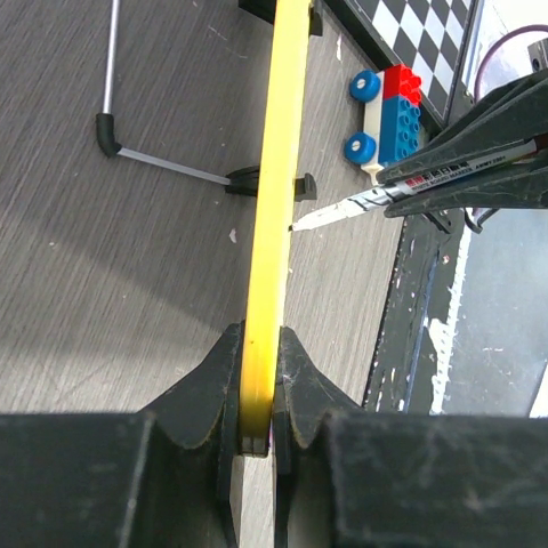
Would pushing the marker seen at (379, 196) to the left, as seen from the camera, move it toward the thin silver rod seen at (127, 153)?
yes
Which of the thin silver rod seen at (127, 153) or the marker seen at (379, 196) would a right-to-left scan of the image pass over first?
the marker
